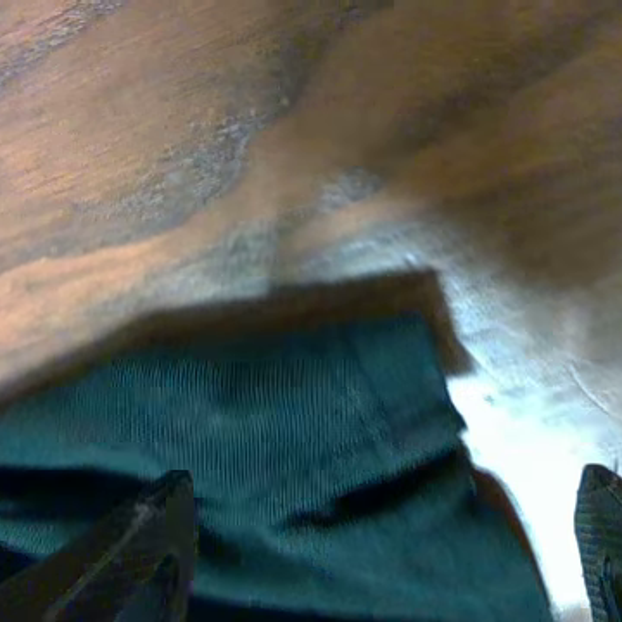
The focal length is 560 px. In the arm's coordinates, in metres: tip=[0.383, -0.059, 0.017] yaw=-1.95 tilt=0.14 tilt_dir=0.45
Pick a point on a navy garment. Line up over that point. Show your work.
Navy garment: pixel (308, 424)
Where the gripper would land: (392, 448)
Gap right in the image ≈ -0.016 m
Gap up in the image ≈ 0.005 m
Image right, in the arm's axes = (cos(yaw), sin(yaw)) = (cos(-1.95), sin(-1.95)) = (-0.370, -0.929)
Image up, in the arm's axes = (-sin(yaw), cos(yaw)) = (0.929, -0.370)
Move = gap right · image right + gap up · image up = -0.016 · (-0.370, -0.929) + 0.005 · (0.929, -0.370) = (0.011, 0.013) m
Goal = tip + move = (0.383, -0.059) + (0.011, 0.013) = (0.394, -0.046) m
Length of the move = √(0.011² + 0.013²) = 0.017 m
Lined up already (within 0.02 m)? 0.017 < 0.02, so yes
